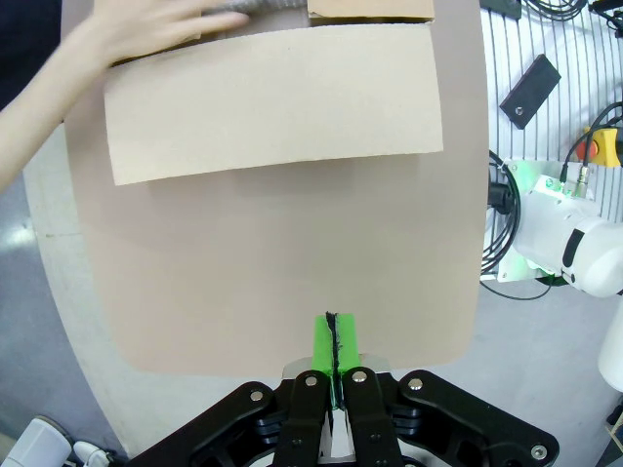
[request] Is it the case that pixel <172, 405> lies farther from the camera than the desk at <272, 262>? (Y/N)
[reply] Y.
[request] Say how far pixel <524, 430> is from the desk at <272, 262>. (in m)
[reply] roughly 0.420m
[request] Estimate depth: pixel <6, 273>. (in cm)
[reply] Depth: 149.2cm.
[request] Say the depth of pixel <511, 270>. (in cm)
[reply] Its depth is about 61.5cm.
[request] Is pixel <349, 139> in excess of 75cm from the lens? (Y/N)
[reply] N.
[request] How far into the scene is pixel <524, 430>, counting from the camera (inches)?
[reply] It's roughly 2.8in from the lens.
